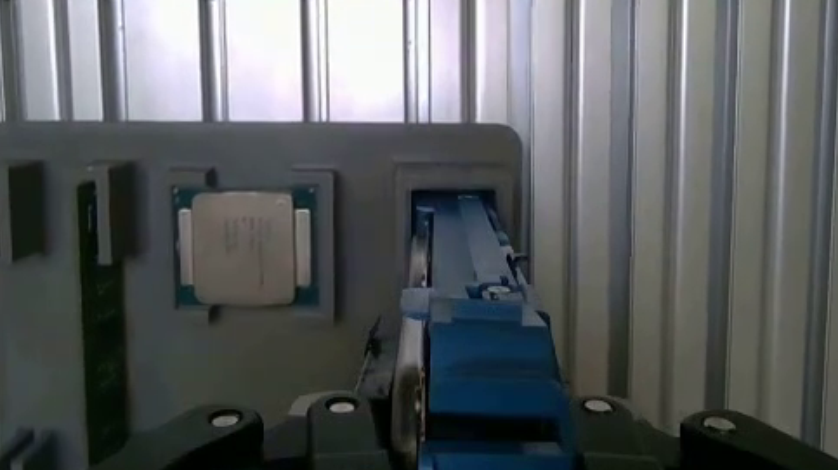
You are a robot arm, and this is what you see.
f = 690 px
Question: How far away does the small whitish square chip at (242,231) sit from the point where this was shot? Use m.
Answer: about 0.248 m

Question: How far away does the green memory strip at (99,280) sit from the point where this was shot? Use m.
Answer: about 0.247 m

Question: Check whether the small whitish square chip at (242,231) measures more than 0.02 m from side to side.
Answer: yes

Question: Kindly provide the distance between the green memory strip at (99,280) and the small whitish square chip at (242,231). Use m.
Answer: about 0.054 m

